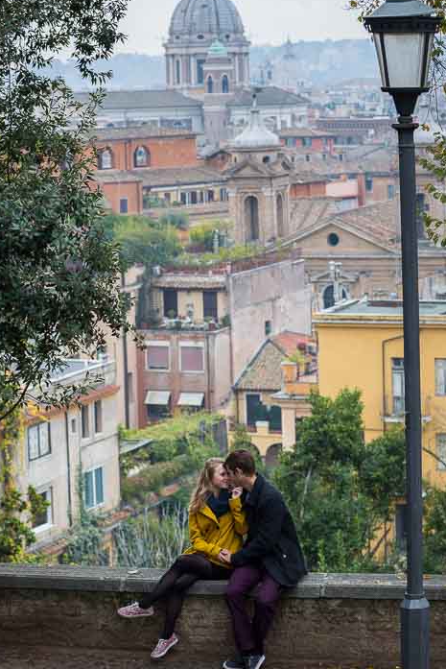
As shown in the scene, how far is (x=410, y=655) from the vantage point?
11125mm

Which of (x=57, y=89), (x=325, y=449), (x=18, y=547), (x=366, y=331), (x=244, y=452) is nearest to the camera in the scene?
(x=244, y=452)

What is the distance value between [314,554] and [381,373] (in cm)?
2368

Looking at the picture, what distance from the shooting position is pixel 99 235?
17315 mm

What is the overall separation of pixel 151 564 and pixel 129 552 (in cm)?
414

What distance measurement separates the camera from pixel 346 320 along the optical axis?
74.9 meters

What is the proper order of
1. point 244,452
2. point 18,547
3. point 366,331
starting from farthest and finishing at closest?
point 366,331
point 18,547
point 244,452

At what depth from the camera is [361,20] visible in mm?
15004

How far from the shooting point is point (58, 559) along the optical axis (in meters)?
71.0

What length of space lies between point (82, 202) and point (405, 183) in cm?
511

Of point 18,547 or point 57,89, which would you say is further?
point 18,547

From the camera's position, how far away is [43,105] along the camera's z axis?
18958 mm

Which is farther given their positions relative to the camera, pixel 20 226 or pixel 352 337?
pixel 352 337

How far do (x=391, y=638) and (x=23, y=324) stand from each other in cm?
311

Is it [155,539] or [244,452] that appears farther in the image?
[155,539]

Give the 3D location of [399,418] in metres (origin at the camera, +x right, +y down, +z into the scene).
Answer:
(5.18, 2.48, 74.63)

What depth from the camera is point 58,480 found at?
74.6 metres

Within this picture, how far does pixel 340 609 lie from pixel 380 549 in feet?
164

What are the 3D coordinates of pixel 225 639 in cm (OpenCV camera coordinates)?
(2, 167, 1392)

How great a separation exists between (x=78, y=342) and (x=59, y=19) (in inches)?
103

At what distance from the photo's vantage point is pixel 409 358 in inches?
448

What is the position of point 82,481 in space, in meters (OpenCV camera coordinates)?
(-4.29, 4.49, 77.78)

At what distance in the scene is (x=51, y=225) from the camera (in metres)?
14.9
